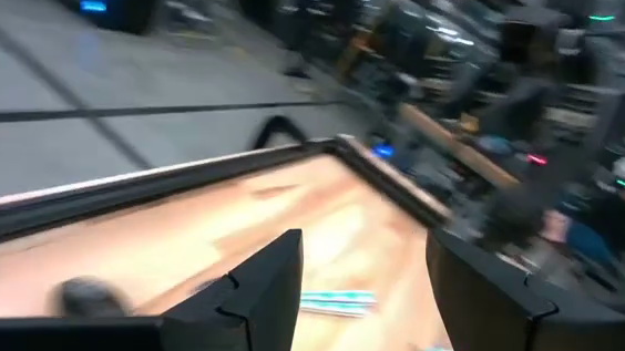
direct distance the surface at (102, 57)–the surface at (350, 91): 302 cm
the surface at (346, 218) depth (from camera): 55 cm
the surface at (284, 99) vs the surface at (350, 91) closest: the surface at (284, 99)
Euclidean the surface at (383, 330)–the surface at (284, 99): 351 cm
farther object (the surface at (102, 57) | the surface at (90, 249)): the surface at (102, 57)
